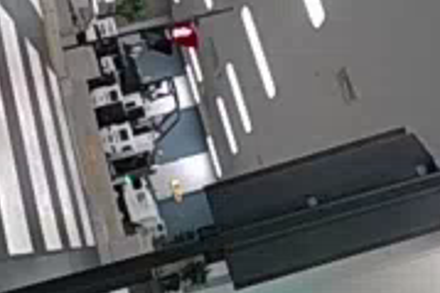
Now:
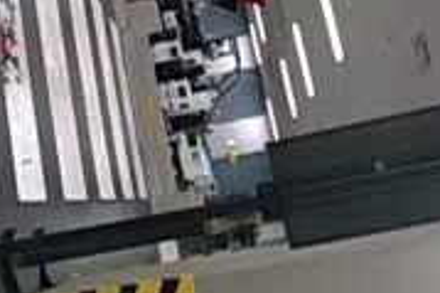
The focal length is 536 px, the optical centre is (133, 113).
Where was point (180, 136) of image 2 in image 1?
[125, 179]
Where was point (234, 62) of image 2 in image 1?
[173, 103]
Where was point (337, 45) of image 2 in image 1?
[269, 82]
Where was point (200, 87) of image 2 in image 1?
[141, 129]
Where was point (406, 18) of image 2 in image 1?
[330, 55]
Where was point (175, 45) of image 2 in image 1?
[114, 89]
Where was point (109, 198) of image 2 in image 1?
[55, 248]
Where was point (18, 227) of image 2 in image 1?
out of view
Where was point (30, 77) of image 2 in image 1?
out of view
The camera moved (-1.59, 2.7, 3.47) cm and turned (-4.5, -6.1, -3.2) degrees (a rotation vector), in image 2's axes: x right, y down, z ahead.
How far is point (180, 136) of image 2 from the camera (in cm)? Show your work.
Match in image 1: (125, 179)
Lens distortion: small
Corrected for the turn = (125, 179) rotated by (4.5, 6.1, 3.2) degrees = (180, 138)
Shift in y = 138 − 136 = 2 px, too small to triangulate
Depth by eye ≈ 877.7 cm
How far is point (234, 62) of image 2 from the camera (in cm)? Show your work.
Match in image 1: (173, 103)
Lens distortion: small
Corrected for the turn = (173, 103) rotated by (4.5, 6.1, 3.2) degrees = (233, 64)
Shift in y = 64 − 62 = 2 px, too small to triangulate
Depth by eye ≈ 862.3 cm
